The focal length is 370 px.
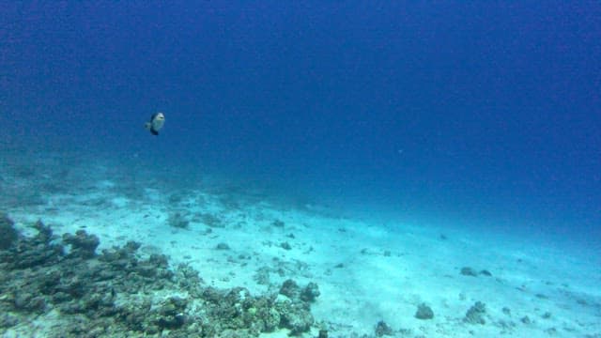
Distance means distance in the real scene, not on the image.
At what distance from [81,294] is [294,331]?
15.4 feet

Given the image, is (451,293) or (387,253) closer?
(451,293)

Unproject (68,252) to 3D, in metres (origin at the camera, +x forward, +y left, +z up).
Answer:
(11.35, 7.14, -2.55)

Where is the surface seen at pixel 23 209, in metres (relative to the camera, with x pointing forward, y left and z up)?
(14.84, 11.10, -1.64)

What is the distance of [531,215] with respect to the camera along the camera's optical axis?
2189 inches

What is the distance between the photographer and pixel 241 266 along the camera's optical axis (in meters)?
13.2

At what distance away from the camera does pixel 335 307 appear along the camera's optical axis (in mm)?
11289

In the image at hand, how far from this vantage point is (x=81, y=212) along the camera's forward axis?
51.9 ft

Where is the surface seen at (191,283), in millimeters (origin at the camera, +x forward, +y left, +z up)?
(9719, 2876, -2999)

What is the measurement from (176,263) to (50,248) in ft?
11.7

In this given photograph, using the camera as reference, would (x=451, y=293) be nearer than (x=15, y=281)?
No

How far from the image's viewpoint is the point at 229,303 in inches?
316

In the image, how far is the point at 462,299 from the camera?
1385 centimetres

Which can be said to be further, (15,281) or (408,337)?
(408,337)

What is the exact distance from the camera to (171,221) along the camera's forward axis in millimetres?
16844

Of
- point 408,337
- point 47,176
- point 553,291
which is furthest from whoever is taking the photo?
point 47,176

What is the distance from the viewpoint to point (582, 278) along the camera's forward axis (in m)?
21.2

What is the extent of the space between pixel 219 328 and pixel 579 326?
13167mm

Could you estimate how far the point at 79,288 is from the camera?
8.04 meters

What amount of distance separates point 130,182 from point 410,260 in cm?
1844

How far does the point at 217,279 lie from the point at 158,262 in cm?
191

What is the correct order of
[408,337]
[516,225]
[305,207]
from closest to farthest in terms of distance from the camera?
[408,337], [305,207], [516,225]

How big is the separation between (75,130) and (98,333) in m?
67.4
